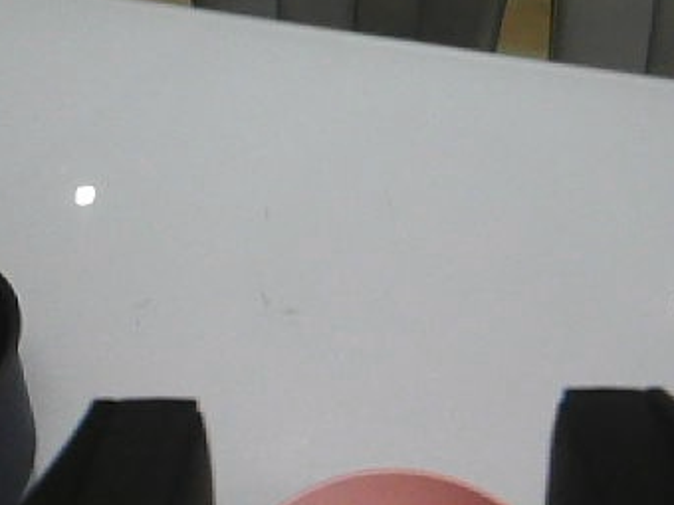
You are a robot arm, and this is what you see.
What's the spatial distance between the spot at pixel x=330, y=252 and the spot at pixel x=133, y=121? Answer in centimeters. The spot at pixel x=330, y=252 and the spot at pixel x=133, y=121 are 24.1 cm apart.
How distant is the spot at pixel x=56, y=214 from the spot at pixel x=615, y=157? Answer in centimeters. In the real scene, the spot at pixel x=615, y=157 and the spot at pixel x=56, y=214 are separated by 41.3 cm, point to point.
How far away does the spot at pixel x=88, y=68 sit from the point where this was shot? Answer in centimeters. The distance between the lens and the spot at pixel x=88, y=68 is 86.7 cm.
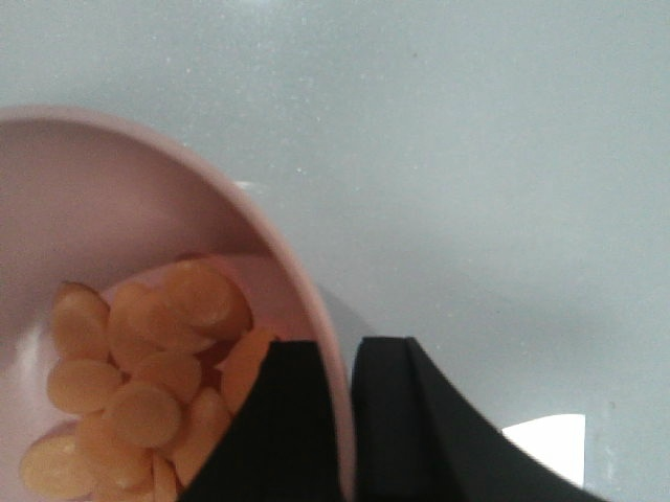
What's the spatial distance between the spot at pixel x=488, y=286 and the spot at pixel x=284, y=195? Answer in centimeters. The spot at pixel x=488, y=286 and the spot at pixel x=284, y=195 are 6.7 cm apart.
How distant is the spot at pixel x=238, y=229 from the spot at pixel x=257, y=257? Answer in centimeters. In the real scene, the spot at pixel x=257, y=257 and the spot at pixel x=238, y=229 are separated by 1.0 cm, point to point.
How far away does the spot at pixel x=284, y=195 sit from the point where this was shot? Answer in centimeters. The distance between the lens and the spot at pixel x=284, y=195 is 16.0 cm.
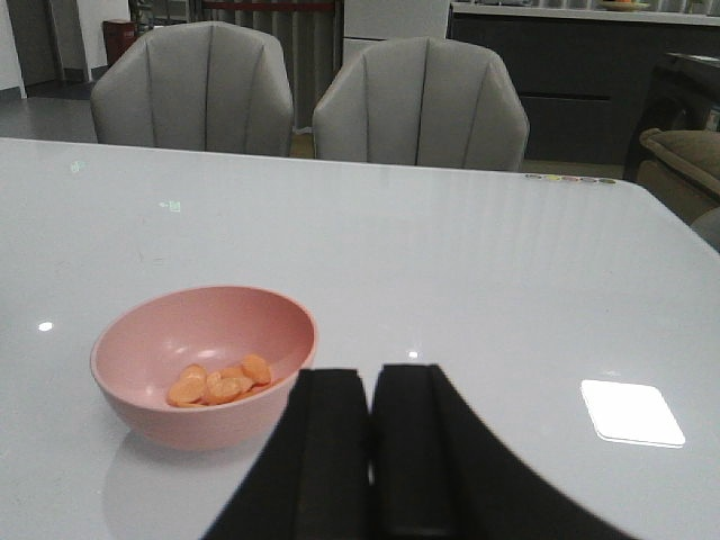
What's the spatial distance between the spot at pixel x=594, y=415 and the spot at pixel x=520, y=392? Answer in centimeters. The spot at pixel x=594, y=415 and the spot at pixel x=520, y=392 are 5.0 cm apart.
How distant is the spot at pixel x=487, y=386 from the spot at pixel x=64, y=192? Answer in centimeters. In the real scene, the spot at pixel x=64, y=192 and the spot at pixel x=487, y=386 are separated by 60.3 cm, point to point.
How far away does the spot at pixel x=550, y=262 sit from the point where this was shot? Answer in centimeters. The distance between the lens and the spot at pixel x=550, y=262 is 60.2 cm.
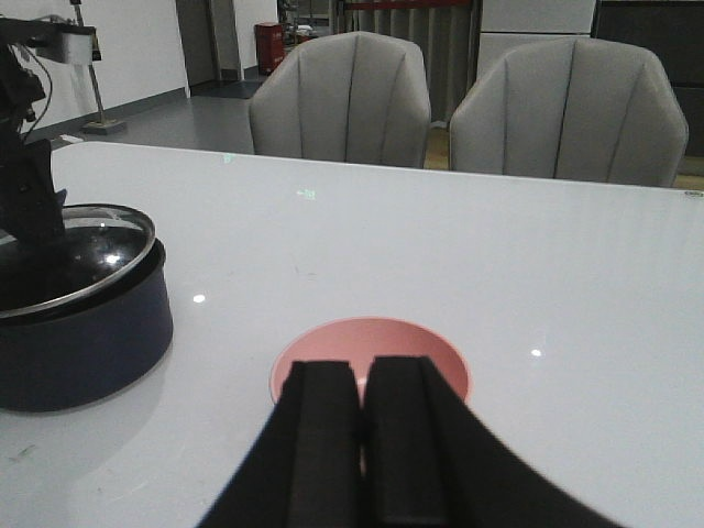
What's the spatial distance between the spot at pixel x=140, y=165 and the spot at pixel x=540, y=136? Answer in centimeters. The spot at pixel x=140, y=165 and the spot at pixel x=540, y=136 are 88.2 cm apart.
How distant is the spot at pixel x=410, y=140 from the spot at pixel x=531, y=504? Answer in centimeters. In the real scene, the spot at pixel x=531, y=504 and the spot at pixel x=410, y=140 are separated by 128.1 cm, point to point.
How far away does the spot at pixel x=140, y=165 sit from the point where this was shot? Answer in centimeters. The distance between the lens and the spot at pixel x=140, y=165 is 97.8 cm.
